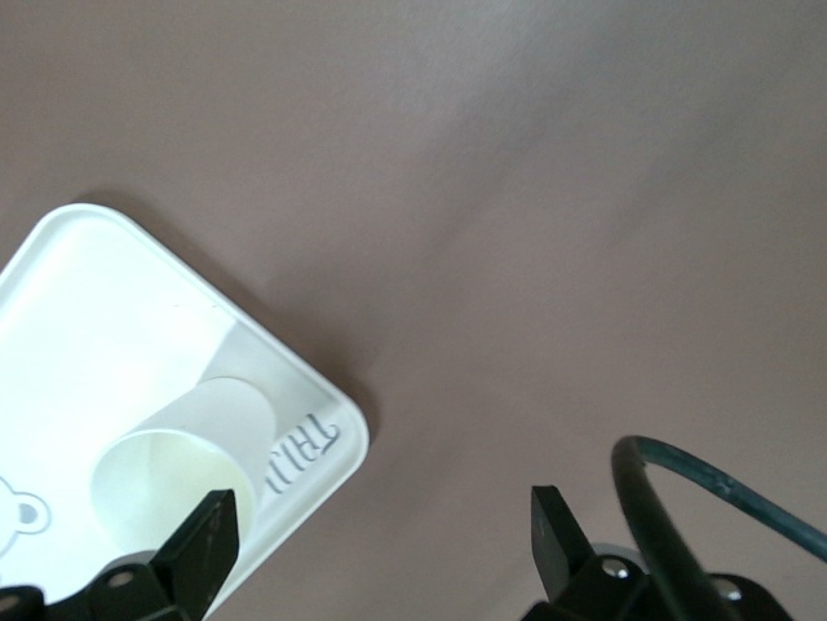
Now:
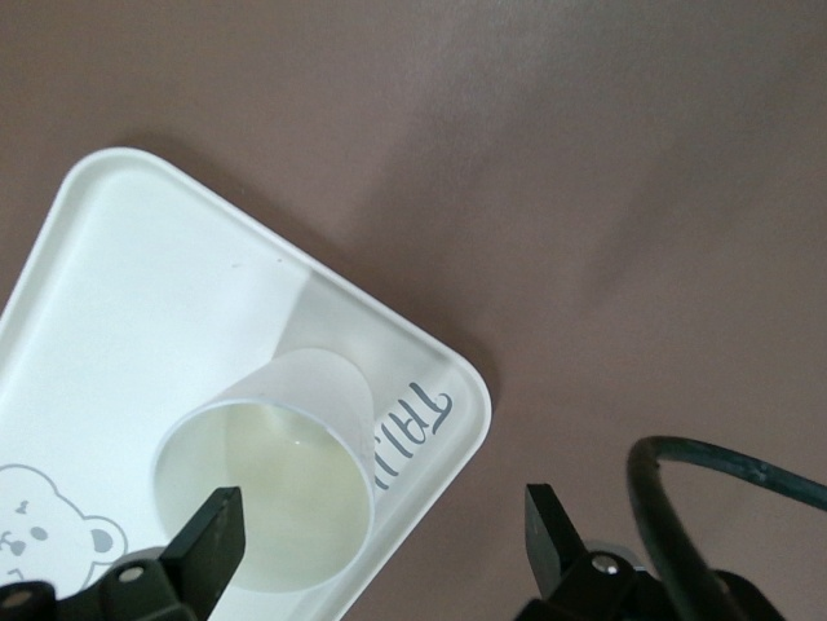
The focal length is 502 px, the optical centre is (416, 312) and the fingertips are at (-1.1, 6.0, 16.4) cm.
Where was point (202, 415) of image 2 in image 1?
[134, 438]
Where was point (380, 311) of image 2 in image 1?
[289, 359]
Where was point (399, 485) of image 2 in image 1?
[291, 492]
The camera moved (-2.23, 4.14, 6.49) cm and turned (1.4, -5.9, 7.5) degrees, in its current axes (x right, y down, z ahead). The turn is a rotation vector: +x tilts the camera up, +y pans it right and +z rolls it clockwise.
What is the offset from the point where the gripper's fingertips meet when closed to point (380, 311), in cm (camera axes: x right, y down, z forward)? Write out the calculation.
Same point in image 1: (289, 359)
Lens distortion: small
With the camera's turn undone = (289, 359) rotated by (-1.4, 5.9, -7.5) degrees = (350, 383)
Shift in y = 383 - 311 = 72 px
Pixels from centre = 383 - 312 = 71 px
Depth = (focal length * move down - pixels from centre * move ahead) / shift = (502 * 4.14 - 71 * 6.49) / 72 = (2078.28 - 460.79) / 72 = 1617.49 / 72 = 22.5 cm
Right of the camera = (x - centre x) * depth / focal length = (380 - 416) * 22.5 / 502 = -1.6 cm
Down from the camera = (y - centre y) * depth / focal length = (311 - 312) * 22.5 / 502 = 0.0 cm
Offset = (right, down, depth) - fingertips = (-1.6, 0.0, 22.5) - (-1.1, 6.0, 16.4) = (-0.5, -6.0, 6.1) cm
Between the fingers? no
